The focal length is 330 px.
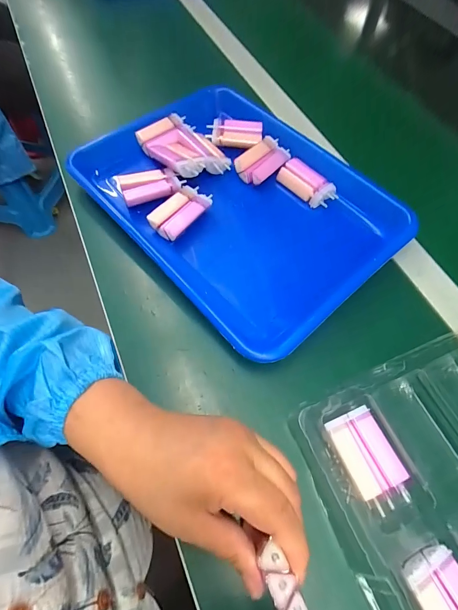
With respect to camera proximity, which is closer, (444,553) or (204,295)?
(444,553)

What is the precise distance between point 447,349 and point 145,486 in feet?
0.86

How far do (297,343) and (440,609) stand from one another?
0.623 ft

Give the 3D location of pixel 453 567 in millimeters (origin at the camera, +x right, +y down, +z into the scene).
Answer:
(149, 174, 216)

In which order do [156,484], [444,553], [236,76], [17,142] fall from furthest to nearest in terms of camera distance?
[17,142]
[236,76]
[444,553]
[156,484]

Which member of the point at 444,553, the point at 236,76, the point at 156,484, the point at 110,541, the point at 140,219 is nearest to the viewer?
the point at 156,484

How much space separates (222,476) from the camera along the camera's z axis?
6.93 inches

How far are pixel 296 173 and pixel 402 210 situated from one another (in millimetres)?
131

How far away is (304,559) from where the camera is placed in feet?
0.59

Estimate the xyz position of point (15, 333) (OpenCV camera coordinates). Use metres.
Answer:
(-0.167, 0.022, 0.256)

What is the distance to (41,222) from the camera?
1354 mm

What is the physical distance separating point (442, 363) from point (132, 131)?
0.42 m

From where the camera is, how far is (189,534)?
0.621 ft

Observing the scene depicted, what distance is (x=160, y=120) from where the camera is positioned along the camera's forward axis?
1.361 ft

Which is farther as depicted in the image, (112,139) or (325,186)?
(112,139)

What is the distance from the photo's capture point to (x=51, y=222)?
1378 millimetres

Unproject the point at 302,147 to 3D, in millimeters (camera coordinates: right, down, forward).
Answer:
(89, -192, 396)

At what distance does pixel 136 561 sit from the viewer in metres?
0.29

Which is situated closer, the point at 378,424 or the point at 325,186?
the point at 378,424

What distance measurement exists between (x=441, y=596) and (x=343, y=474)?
0.290 feet

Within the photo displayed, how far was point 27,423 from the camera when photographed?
9.33 inches

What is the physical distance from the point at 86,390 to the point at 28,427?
0.05 m

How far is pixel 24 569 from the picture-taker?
0.18m
